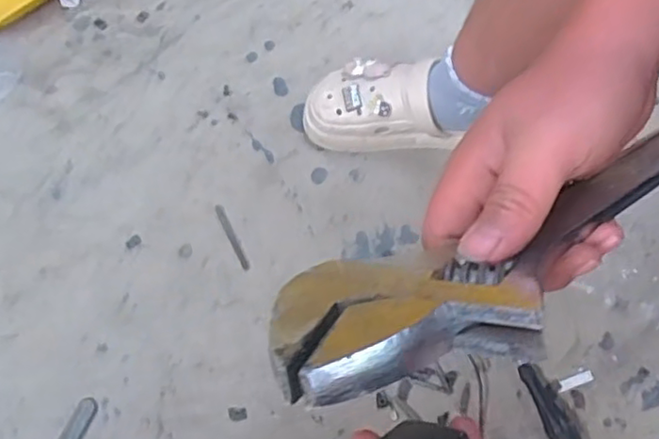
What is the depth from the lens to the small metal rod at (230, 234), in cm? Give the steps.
Edge pixels: (216, 205), (249, 270)
Actual size across the view ≈ 9.5 cm
Apparent size = √((249 − 216)² + (270 − 205)²) = 73 px
Focal length ≈ 640 px
Distance = focal length × actual size ÷ apparent size = 640 × 9.5 ÷ 73 = 83.3 cm
